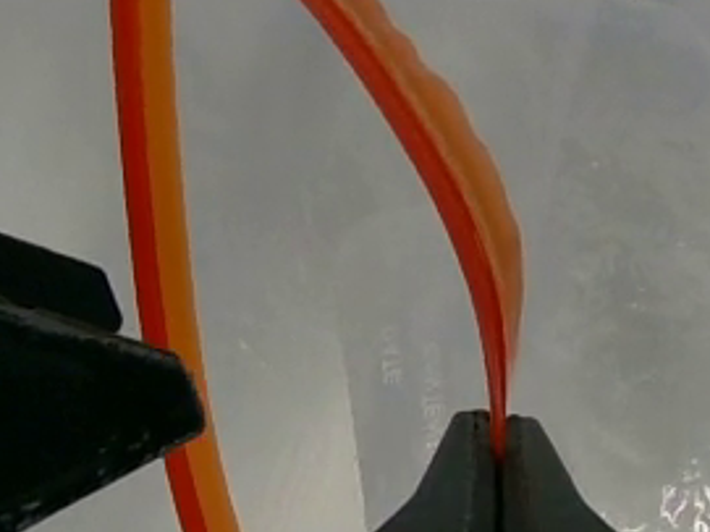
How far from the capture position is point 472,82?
317mm

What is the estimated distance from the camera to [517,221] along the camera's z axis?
0.31m

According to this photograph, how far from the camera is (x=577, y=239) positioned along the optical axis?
0.31 meters

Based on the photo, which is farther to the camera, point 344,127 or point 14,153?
point 14,153

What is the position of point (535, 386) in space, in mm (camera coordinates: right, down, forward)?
(56, 37, 313)

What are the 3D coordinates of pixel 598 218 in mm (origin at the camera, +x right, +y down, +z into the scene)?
(74, -14, 305)

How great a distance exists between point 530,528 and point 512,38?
0.24 meters

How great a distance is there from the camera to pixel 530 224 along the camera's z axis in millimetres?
312

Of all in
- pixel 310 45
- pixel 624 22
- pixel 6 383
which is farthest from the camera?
pixel 310 45

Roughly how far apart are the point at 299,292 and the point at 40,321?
0.19 meters

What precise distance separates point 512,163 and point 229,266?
0.325 feet

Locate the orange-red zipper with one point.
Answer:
[449,166]

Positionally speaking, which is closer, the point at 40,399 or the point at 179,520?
the point at 40,399

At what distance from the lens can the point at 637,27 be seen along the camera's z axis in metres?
0.30

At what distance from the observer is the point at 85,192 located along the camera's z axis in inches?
14.23

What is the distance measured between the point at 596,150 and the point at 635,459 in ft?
0.31

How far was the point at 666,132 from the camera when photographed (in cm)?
29.8

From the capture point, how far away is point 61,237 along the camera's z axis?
0.36 metres
